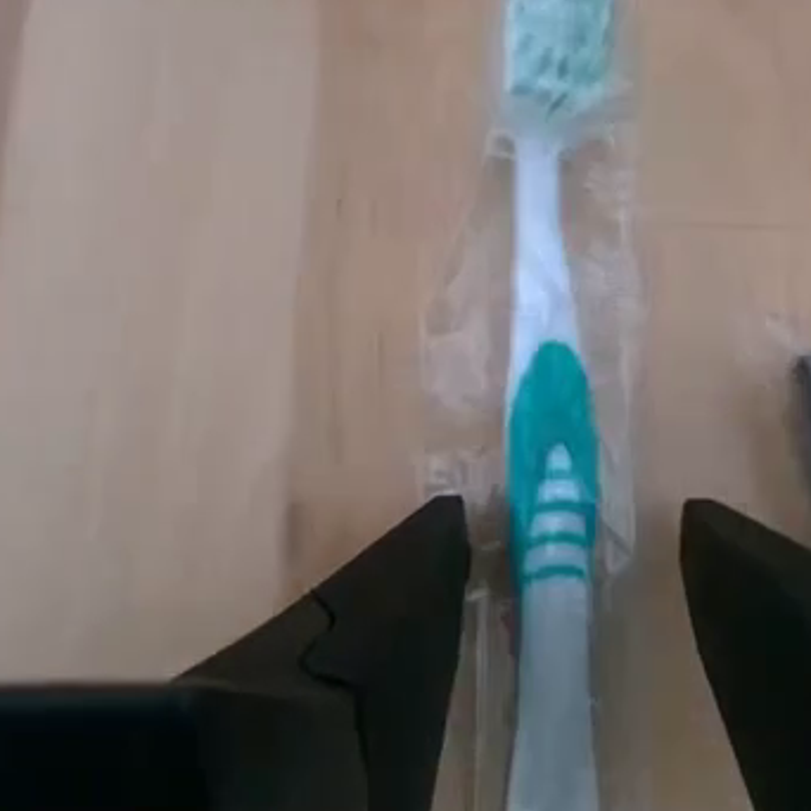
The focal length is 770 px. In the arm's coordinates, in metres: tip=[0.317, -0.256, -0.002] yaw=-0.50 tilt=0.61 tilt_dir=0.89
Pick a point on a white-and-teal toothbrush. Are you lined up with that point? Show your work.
White-and-teal toothbrush: at (546, 449)
Going straight down, the gripper lands at: (578, 539)
Gap right in the image ≈ -0.006 m
Gap up in the image ≈ 0.011 m
Image right, in the arm's axes = (cos(yaw), sin(yaw)) = (cos(-0.50), sin(-0.50)) = (0.878, -0.479)
Image up, in the arm's axes = (-sin(yaw), cos(yaw)) = (0.479, 0.878)
Move = gap right * image right + gap up * image up = -0.006 * (0.878, -0.479) + 0.011 * (0.479, 0.878) = (0.000, 0.013) m
Goal = tip + move = (0.317, -0.256) + (0.000, 0.013) = (0.317, -0.243) m
Length of the move = sqrt(0.000^2 + 0.013^2) = 0.013 m
Lined up (within 0.02 m)? 0.013 < 0.02, so yes
